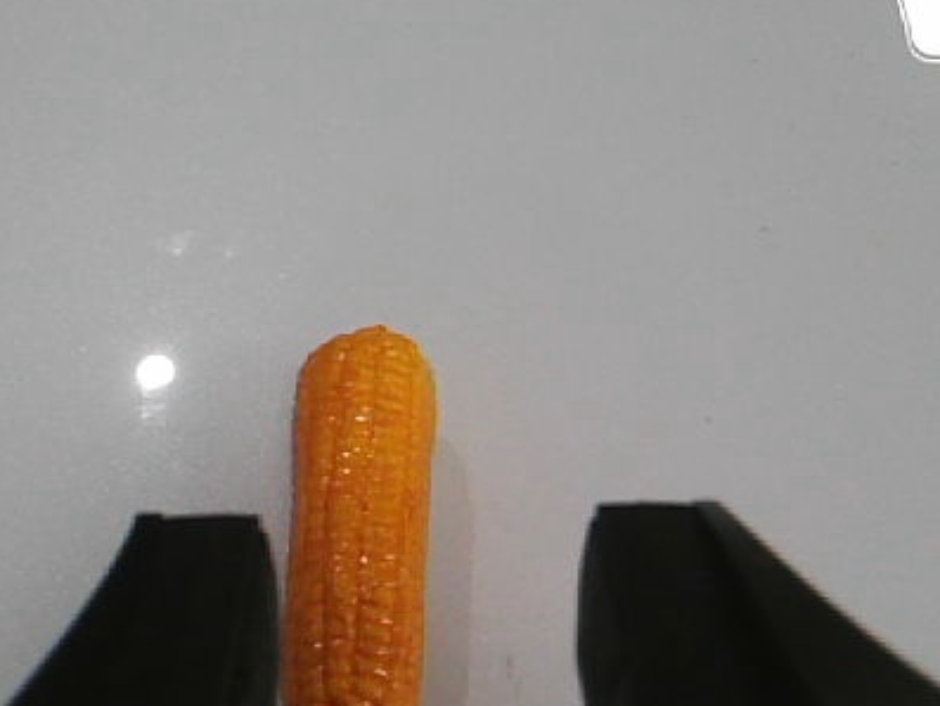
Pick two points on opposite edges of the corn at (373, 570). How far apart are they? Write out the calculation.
Real size: about 3.8 cm
Opposite edges: (289, 566), (424, 573)
Size in the image = sqrt((424 - 289)^2 + (573 - 566)^2) = 135 px
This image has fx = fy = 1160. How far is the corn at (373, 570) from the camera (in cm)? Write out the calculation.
Depth = focal length * real size / size in the image = 1160 * 3.8 / 135 = 32.7 cm
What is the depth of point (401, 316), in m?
0.414
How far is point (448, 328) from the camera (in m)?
0.411
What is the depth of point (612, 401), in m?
0.393
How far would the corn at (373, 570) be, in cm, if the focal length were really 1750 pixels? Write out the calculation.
Depth = focal length * real size / size in the image = 1750 * 3.8 / 135 = 49.3 cm
